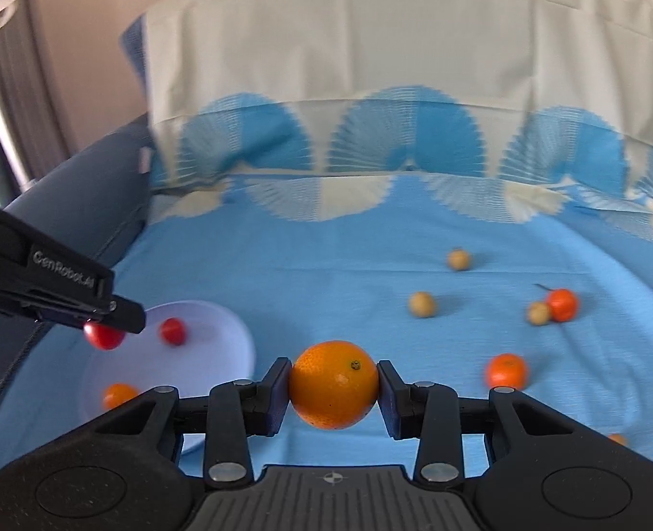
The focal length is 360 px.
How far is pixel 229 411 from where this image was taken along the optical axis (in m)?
0.079

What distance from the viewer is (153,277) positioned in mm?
471

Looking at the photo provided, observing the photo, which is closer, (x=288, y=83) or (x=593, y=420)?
(x=593, y=420)

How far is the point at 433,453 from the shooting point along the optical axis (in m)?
0.062

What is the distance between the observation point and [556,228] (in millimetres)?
438

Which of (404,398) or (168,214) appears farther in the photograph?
(168,214)

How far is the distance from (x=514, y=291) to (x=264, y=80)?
500mm

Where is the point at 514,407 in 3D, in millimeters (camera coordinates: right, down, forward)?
(48, 36, 79)

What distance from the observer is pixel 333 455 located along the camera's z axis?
0.857 feet

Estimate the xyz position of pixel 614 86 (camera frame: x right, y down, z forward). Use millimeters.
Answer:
(491, -318, 414)

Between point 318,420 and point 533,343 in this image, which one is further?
point 533,343

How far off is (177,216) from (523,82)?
0.639 m

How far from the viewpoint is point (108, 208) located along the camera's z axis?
524 millimetres

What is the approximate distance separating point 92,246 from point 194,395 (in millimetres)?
336

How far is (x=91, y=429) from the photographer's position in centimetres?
6.3

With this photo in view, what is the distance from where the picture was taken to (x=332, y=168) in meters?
0.607

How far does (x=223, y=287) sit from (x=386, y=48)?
44.3cm
